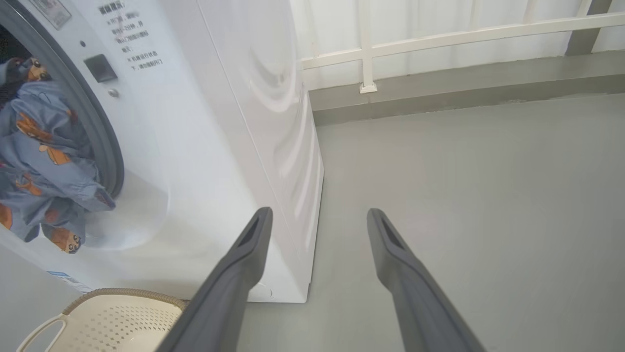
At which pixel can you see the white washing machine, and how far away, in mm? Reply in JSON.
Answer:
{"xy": [235, 121], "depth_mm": 231}

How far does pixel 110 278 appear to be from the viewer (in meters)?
0.453

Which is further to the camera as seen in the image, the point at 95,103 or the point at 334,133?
the point at 334,133

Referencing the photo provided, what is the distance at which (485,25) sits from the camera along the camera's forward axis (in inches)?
31.56

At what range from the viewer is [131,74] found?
0.182 m

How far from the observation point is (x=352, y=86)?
1007 mm

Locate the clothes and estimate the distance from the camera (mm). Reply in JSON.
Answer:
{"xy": [44, 162], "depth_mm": 236}

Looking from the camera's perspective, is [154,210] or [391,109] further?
[391,109]

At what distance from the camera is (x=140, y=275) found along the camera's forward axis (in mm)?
423

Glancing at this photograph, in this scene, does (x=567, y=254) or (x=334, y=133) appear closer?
(x=567, y=254)

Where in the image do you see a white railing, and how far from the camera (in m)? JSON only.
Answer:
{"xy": [439, 39], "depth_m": 0.825}

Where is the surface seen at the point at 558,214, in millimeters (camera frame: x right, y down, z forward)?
(515, 77, 472)

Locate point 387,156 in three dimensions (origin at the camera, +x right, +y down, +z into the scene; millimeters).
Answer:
(242, -63, 740)

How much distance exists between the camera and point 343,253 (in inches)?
20.36

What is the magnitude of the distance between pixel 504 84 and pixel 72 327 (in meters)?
1.296

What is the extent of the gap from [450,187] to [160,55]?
0.637 metres

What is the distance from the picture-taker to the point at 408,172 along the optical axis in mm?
670

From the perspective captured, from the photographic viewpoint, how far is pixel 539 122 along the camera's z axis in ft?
2.333

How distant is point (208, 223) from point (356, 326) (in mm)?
300

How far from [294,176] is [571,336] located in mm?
480
